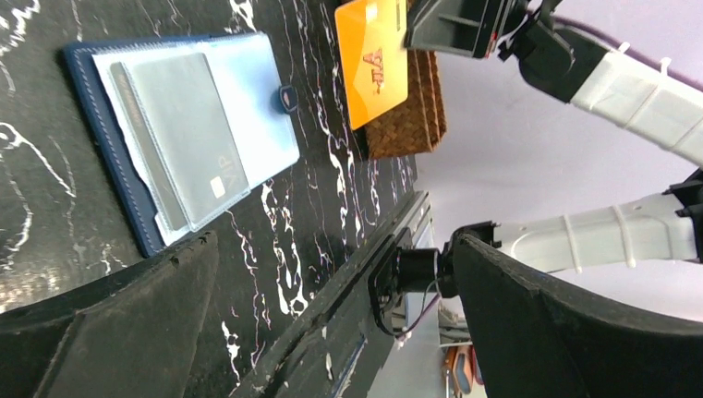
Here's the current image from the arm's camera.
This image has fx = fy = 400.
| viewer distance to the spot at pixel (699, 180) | 16.9 inches |
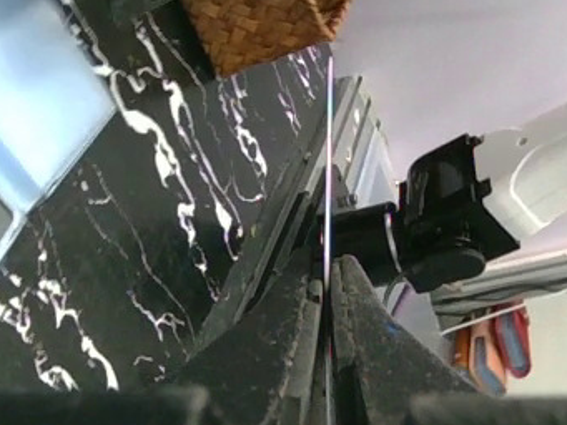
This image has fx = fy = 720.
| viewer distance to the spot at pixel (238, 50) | 17.6 inches |
